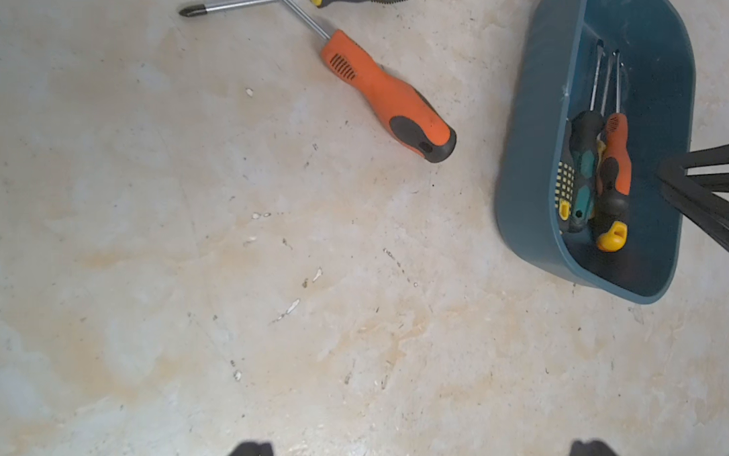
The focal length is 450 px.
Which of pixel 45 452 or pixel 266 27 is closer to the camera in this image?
pixel 45 452

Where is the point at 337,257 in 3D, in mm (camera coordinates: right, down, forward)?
(-15, 16, 277)

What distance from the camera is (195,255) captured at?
0.784ft

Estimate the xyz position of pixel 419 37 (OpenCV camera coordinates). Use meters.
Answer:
(0.040, -0.126, 0.307)

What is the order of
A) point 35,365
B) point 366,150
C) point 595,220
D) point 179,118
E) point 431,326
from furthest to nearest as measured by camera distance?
point 595,220 → point 431,326 → point 366,150 → point 179,118 → point 35,365

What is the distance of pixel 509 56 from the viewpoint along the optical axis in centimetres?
34.9

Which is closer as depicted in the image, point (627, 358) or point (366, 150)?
point (366, 150)

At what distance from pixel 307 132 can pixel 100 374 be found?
0.150 metres

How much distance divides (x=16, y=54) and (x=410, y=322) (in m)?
0.241

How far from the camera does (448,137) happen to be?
282 mm

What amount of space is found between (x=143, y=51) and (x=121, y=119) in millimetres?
34

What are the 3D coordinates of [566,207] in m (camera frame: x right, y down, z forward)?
(0.158, -0.015, 0.337)

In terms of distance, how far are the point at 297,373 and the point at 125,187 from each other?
0.127 m

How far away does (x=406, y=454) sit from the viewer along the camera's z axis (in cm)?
29.8

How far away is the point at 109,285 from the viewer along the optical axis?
8.74 inches

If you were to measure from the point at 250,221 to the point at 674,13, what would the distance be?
1.254ft

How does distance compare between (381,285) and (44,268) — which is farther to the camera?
(381,285)

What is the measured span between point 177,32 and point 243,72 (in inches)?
1.40

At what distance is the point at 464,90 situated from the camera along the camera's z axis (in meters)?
0.326

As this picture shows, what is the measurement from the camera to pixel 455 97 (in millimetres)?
322

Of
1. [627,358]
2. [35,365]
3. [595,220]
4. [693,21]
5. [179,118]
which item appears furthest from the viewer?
[693,21]

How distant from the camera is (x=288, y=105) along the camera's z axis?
0.860 feet

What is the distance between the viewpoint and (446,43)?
318 millimetres
